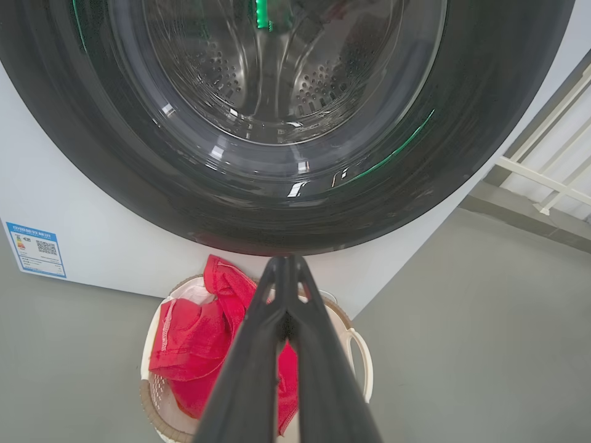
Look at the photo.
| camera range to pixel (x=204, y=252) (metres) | 0.457 |
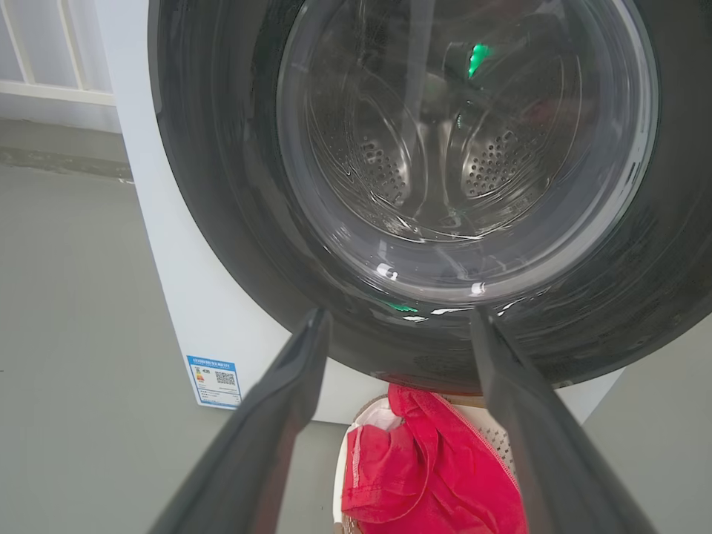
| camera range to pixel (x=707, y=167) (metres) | 0.246 |
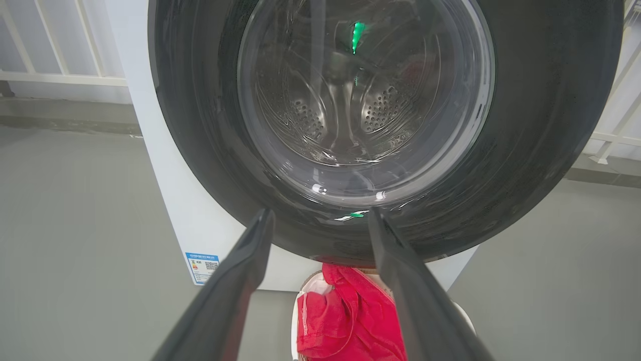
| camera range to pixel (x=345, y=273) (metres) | 0.466 |
